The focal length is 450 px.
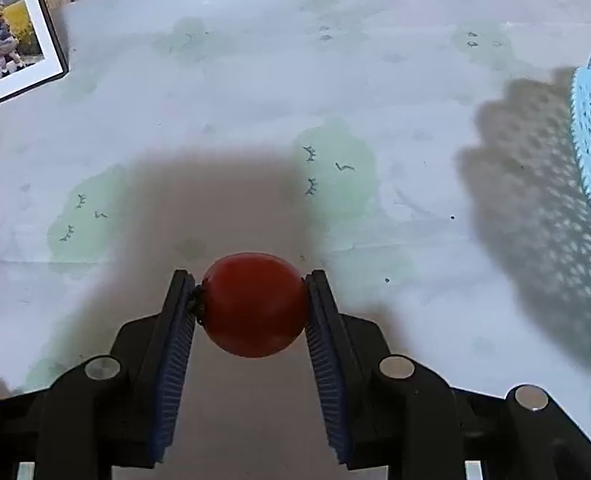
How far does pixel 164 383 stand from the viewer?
8.2 centimetres

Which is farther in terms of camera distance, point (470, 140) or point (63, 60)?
point (63, 60)

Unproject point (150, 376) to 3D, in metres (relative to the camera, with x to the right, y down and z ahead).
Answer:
(-0.027, 0.027, 0.080)

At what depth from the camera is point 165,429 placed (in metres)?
0.077

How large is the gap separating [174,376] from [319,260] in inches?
3.94

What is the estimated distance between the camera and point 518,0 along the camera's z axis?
0.304m

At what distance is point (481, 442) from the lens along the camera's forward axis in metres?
0.076

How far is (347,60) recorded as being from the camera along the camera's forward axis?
0.888ft

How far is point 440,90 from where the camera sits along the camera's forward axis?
0.788 ft

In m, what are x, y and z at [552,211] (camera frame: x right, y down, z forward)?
(0.116, -0.009, 0.178)

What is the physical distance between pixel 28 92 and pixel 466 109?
33.2 cm

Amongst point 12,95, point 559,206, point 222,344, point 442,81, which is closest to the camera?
point 222,344

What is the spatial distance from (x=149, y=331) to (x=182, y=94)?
0.212 m

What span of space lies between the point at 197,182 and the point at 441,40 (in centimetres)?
19.2

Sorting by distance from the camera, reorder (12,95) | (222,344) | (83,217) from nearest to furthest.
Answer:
(222,344) < (83,217) < (12,95)

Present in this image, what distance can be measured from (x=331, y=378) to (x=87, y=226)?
0.165 meters

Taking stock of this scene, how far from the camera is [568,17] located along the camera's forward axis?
28.2 cm

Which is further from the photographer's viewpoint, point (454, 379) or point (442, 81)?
point (442, 81)

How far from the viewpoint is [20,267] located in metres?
0.194

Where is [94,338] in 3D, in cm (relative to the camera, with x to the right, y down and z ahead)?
(-8.0, 4.2, 16.8)

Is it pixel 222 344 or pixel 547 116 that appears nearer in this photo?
pixel 222 344

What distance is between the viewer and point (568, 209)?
0.178m

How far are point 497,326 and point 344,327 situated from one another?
0.083 metres
